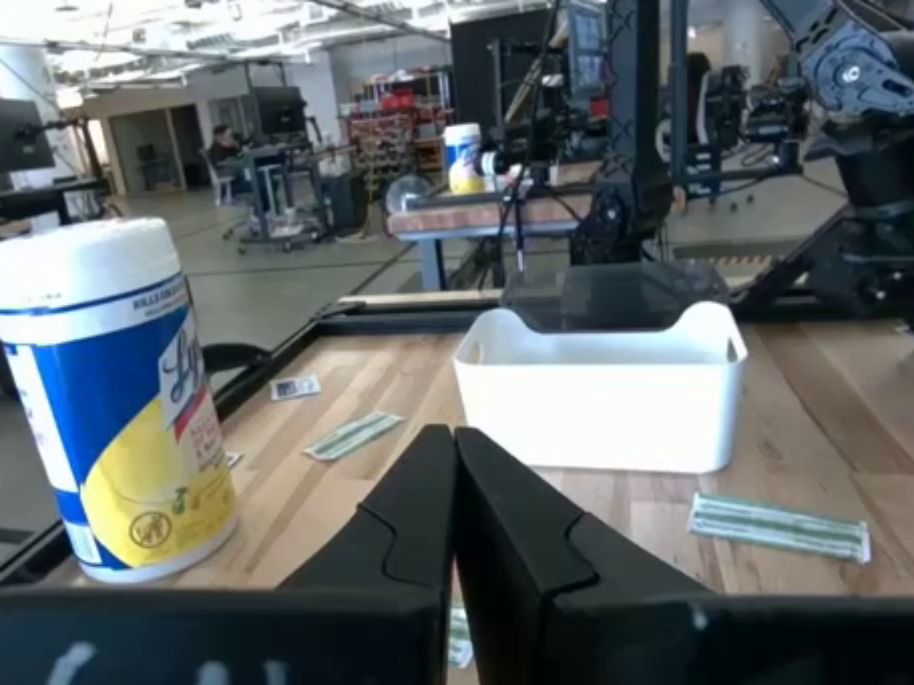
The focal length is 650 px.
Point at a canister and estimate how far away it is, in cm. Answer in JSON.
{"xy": [117, 392], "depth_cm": 35.5}
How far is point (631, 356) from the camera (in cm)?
52.6
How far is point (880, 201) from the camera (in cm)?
50.1
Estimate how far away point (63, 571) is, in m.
0.42
